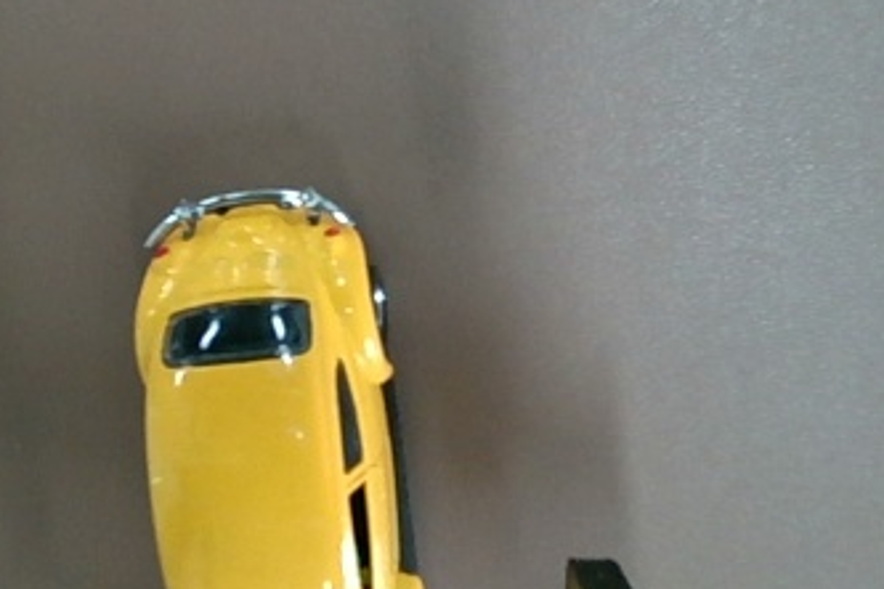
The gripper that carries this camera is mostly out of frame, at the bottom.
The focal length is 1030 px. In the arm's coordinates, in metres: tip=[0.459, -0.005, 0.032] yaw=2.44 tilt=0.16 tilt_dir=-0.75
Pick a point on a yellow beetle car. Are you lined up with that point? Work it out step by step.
Yellow beetle car: at (274, 502)
Where the gripper would land: (275, 558)
Error right in the image ≈ 0.000 m
Error up in the image ≈ 0.009 m
Image right, in the arm's axes = (cos(yaw), sin(yaw)) = (cos(2.44), sin(2.44)) = (-0.764, 0.645)
Image up, in the arm's axes = (-sin(yaw), cos(yaw)) = (-0.645, -0.764)
Move = error right × image right + error up × image up = 0.000 × (-0.764, 0.645) + 0.009 × (-0.645, -0.764) = (-0.006, -0.007) m
Goal = tip + move = (0.459, -0.005) + (-0.006, -0.007) = (0.453, -0.012) m
Distance to move = √((-0.006)² + (-0.007)²) = 0.009 m
Lined up (within 0.02 m)? 0.009 < 0.02, so yes
